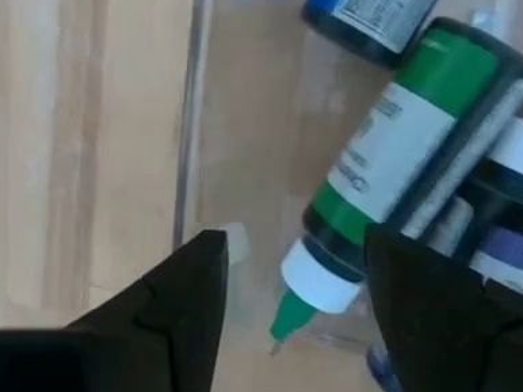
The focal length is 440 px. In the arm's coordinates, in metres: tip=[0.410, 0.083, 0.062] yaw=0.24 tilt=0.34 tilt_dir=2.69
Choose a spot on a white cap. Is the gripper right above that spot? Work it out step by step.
White cap: pixel (320, 286)
Spot straight below the gripper: (310, 216)
Error right in the picture ≈ 0.003 m
Error up in the picture ≈ -0.020 m
Picture right, in the arm's axes = (cos(yaw), sin(yaw)) = (cos(0.24), sin(0.24)) = (0.971, 0.238)
Picture up, in the arm's axes = (-sin(yaw), cos(yaw)) = (-0.238, 0.971)
Move = error right × picture right + error up × picture up = 0.003 × (0.971, 0.238) + (-0.020) × (-0.238, 0.971) = (0.008, -0.019) m
New position = tip + move = (0.410, 0.083) + (0.008, -0.019) = (0.418, 0.064) m
Length of the move = √(0.008² + (-0.019)²) = 0.021 m
Lined up (within 0.02 m)? 0.021 ≥ 0.02, so no
